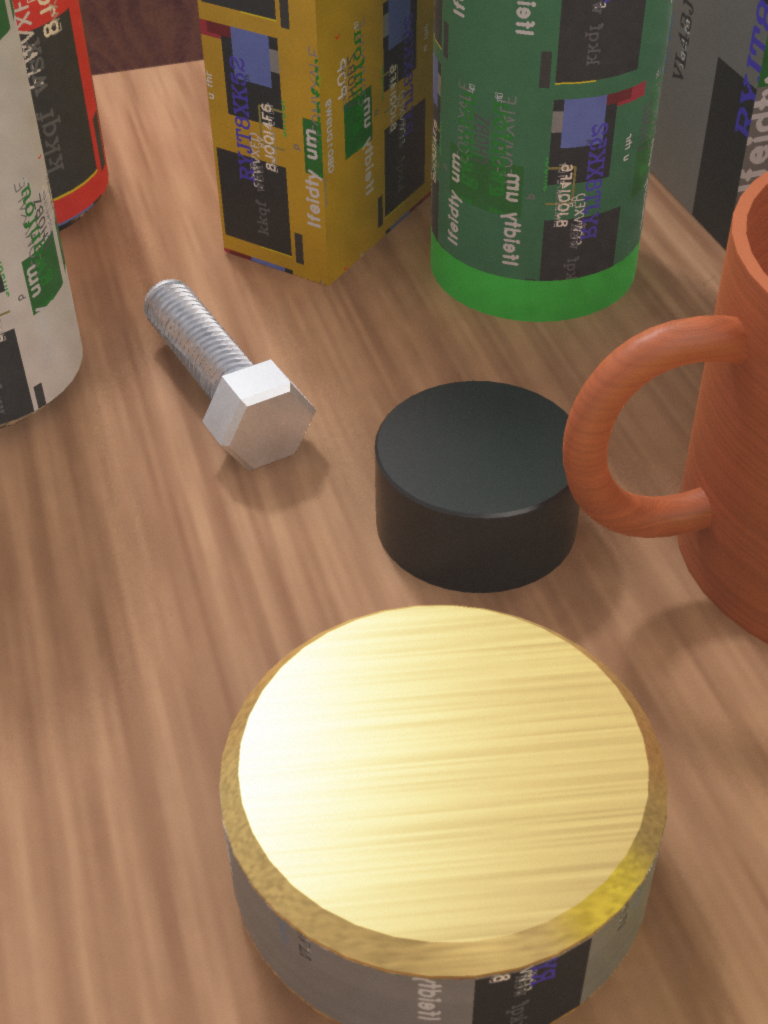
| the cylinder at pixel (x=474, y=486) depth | 32.1 centimetres |
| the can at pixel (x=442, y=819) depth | 24.3 centimetres |
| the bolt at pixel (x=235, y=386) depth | 35.3 centimetres |
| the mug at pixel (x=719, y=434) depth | 30.5 centimetres |
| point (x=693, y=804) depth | 28.6 centimetres |
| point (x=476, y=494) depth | 31.8 centimetres |
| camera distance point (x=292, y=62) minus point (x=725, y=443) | 8.0 centimetres |
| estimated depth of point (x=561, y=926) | 22.9 centimetres |
